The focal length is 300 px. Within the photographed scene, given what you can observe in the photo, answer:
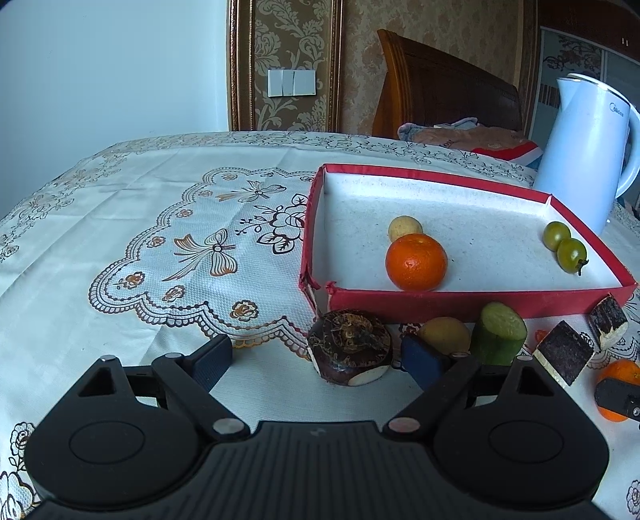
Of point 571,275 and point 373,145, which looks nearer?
point 571,275

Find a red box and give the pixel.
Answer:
(460,301)

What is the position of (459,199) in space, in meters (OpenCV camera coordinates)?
(0.168, -0.078, 0.321)

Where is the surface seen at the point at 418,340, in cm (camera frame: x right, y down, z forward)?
(4.5, 3.3, 12.5)

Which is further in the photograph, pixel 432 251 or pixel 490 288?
pixel 490 288

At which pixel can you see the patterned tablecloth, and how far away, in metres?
(160,248), 0.237 metres

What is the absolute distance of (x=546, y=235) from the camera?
257 millimetres

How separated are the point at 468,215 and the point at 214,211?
0.28 m

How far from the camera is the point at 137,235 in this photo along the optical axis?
252 mm

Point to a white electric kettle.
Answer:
[588,148]

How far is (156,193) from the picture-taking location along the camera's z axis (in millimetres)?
328

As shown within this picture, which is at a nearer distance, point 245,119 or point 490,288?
point 490,288

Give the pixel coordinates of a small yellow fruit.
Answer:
(405, 227)

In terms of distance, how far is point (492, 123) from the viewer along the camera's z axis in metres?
1.60

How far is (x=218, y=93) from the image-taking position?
73.8cm

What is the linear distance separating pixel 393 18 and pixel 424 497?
4.808 ft

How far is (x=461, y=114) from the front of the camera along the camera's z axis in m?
1.32

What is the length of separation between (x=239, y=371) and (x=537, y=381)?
0.14 m

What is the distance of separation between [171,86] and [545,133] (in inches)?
147.42

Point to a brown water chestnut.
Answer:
(350, 346)

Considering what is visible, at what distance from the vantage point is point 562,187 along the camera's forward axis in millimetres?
322

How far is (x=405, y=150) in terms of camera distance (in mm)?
515
